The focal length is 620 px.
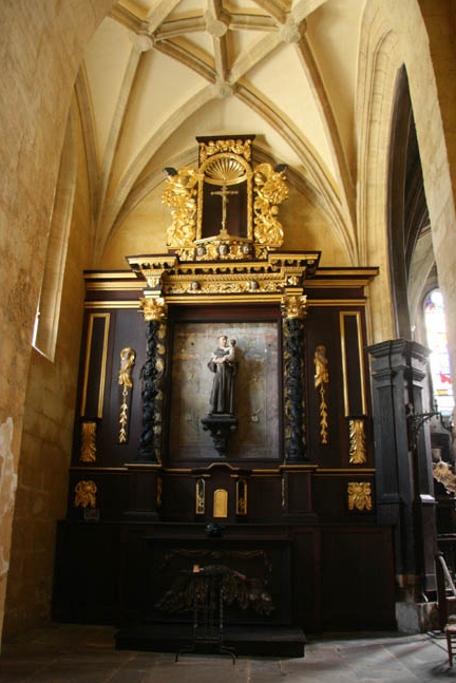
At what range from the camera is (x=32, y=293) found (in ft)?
14.8

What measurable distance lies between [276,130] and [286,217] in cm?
152

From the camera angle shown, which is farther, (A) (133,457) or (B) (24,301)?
(A) (133,457)

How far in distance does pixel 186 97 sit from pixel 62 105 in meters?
6.27

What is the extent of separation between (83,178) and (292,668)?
26.3ft

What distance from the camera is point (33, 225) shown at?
14.8ft

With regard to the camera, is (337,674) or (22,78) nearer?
(22,78)

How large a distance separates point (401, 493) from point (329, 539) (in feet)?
4.07

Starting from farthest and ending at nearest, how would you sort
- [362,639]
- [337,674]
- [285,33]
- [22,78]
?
[285,33] → [362,639] → [337,674] → [22,78]

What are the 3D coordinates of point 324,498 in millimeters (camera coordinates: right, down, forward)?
(1458, 2375, 9369)

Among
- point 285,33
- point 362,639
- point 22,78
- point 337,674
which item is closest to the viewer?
point 22,78

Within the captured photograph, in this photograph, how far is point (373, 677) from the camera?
18.7 ft

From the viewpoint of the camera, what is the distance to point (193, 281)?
10363mm

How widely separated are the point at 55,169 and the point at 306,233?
678 centimetres

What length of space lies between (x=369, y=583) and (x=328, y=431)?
2.27m

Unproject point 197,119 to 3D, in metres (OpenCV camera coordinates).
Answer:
(-0.54, -4.01, 11.25)

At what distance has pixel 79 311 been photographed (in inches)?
406

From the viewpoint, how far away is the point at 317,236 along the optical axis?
36.3 ft

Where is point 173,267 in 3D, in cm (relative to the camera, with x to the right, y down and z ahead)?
(-89, -121, 1020)

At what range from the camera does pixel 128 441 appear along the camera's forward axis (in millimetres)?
9758

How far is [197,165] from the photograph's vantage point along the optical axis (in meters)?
11.6

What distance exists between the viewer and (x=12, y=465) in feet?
13.6

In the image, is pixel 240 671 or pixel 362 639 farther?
pixel 362 639
